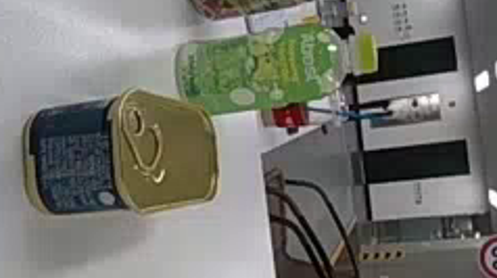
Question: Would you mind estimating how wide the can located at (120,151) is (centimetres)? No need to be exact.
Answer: Something like 5 centimetres.

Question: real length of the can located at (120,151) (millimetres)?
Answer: Approximately 104 millimetres.

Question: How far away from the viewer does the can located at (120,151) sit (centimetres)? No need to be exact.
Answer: Its depth is about 19 centimetres.

